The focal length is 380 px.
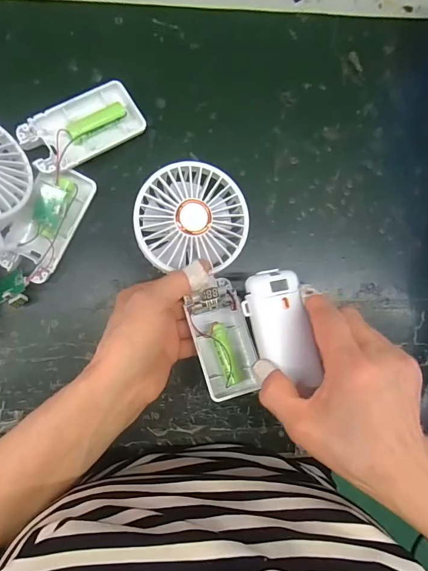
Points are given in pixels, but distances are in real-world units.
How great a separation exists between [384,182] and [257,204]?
12.5 cm

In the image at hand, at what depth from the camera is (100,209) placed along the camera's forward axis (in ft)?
1.047

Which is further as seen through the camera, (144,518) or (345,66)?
(345,66)

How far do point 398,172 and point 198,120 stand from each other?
193mm

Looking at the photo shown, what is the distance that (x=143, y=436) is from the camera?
317mm

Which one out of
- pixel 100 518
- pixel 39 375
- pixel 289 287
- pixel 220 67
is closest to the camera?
pixel 100 518

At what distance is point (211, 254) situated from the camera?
28.8cm

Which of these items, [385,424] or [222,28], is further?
[222,28]

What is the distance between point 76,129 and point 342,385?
0.866ft

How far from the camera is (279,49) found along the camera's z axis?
34.7 cm

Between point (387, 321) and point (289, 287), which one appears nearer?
point (289, 287)

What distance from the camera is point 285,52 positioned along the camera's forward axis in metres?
0.348

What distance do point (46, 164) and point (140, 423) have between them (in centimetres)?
22.3

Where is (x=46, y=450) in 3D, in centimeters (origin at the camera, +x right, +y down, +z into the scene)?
(-11.0, 10.9, 23.2)

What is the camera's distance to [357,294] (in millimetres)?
358

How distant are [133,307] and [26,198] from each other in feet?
0.386

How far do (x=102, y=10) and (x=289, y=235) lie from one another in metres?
0.242

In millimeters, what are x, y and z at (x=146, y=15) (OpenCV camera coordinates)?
(-57, -223, 329)

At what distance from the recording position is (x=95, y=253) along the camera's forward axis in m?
0.321

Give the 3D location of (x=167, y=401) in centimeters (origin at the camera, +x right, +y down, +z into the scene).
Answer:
(-4.1, 10.3, 32.1)

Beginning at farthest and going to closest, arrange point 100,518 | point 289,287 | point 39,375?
point 39,375 > point 289,287 > point 100,518

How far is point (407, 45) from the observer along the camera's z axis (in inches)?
14.84

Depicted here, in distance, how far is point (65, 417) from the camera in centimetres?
23.2
